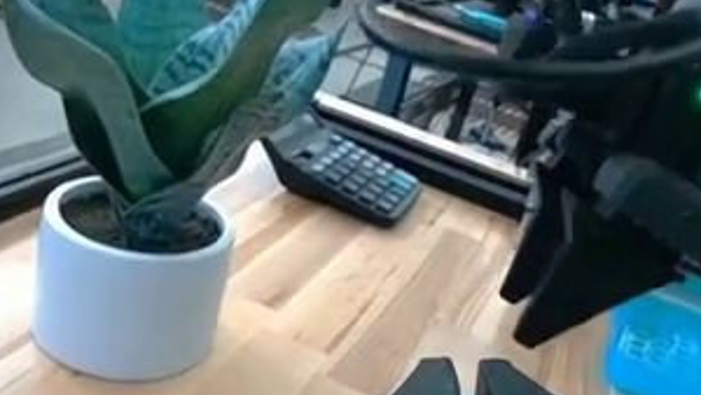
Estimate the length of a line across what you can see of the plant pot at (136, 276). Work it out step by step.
Real size ≈ 9.3 cm
Opposite edges: (36, 268), (220, 300)
Size in pixels = sqrt((220 - 36)^2 + (300 - 268)^2) = 187 px
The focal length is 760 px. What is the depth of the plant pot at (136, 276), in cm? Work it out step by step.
Distance from the camera = focal length * real size / size in pixels = 760 * 9.3 / 187 = 37.8 cm
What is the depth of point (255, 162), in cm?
71.8
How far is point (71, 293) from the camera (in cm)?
37.3
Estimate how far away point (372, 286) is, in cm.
56.7
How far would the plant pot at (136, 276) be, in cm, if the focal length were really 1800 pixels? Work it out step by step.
Distance from the camera = focal length * real size / size in pixels = 1800 * 9.3 / 187 = 89.5 cm
